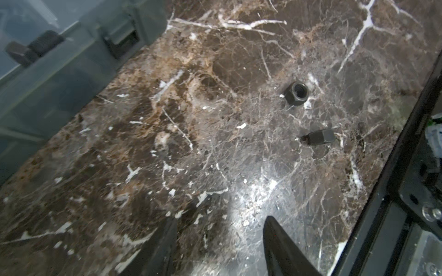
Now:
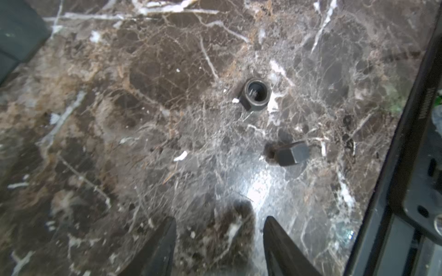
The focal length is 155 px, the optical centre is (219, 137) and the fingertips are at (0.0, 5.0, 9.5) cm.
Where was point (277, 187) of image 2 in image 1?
[306, 161]
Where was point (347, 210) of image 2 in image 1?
[356, 190]
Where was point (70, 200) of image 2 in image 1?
[167, 139]
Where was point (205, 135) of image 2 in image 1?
[259, 115]
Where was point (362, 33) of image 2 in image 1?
[376, 66]
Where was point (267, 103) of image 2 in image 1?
[305, 101]
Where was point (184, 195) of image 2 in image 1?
[241, 152]
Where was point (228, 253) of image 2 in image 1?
[268, 200]
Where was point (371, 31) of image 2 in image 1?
[383, 66]
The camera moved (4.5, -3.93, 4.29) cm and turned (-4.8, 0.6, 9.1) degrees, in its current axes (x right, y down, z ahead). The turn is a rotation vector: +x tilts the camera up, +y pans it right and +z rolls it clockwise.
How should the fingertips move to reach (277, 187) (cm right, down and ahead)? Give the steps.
In image 1: (306, 161)
Lens distortion: small
With the camera's turn undone = (306, 161) rotated by (4.8, -0.6, -9.1) degrees = (305, 134)
Disparity in y = 134 - 187 = -53 px
Pixels from centre = 134 - 137 = -3 px
Depth = (focal length * move down - pixels from centre * move ahead) / disparity = (155 * (-3.93) - (-3) * 4.29) / (-53) = (-609.15 - (-12.87)) / (-53) = -596.28 / (-53) = 11.3 cm
Right of the camera: about 4.2 cm
Down from the camera: about 3.4 cm
Offset = (right, down, depth) - fingertips = (4.2, 3.4, 11.3) - (0.0, 5.0, 9.5) = (4.2, -1.6, 1.8) cm
Would the fingertips close on that exact spot? no
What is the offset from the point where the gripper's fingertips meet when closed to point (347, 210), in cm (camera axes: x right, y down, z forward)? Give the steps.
In image 1: (356, 190)
Lens distortion: small
With the camera's turn undone = (356, 190) rotated by (4.8, -0.6, -9.1) degrees = (356, 154)
Disparity in y = 154 - 210 = -56 px
Pixels from centre = 154 - 137 = 17 px
Depth = (focal length * move down - pixels from centre * move ahead) / disparity = (155 * (-3.93) - 17 * 4.29) / (-56) = (-609.15 - 72.93) / (-56) = -682.08 / (-56) = 12.2 cm
Right of the camera: about 10.1 cm
Down from the camera: about 5.4 cm
Offset = (right, down, depth) - fingertips = (10.1, 5.4, 12.2) - (0.0, 5.0, 9.5) = (10.1, 0.4, 2.7) cm
Would the fingertips close on that exact spot? no
